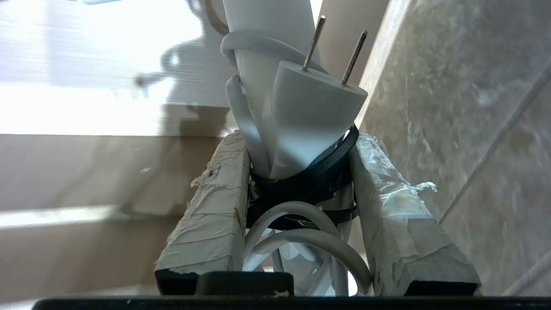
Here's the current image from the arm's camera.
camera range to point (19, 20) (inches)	9.0
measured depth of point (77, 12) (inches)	9.3
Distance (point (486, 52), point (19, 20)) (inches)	15.8
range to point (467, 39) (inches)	10.1
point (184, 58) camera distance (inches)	11.2
